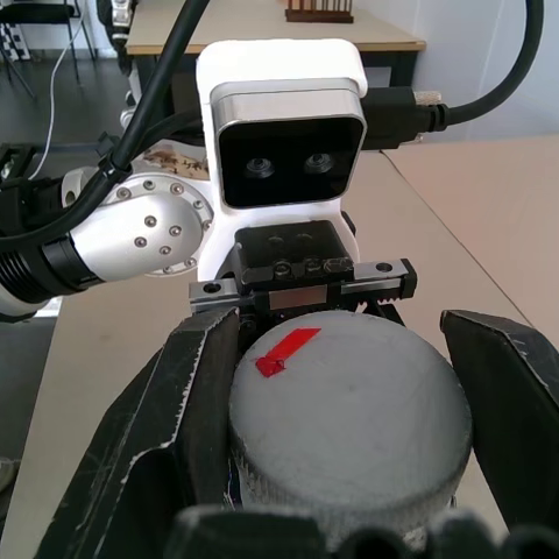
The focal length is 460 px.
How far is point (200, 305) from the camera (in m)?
0.139
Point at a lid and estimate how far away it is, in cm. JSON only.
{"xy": [347, 408], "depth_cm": 8.5}
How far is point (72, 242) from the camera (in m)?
0.217
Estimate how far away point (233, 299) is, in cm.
13.9
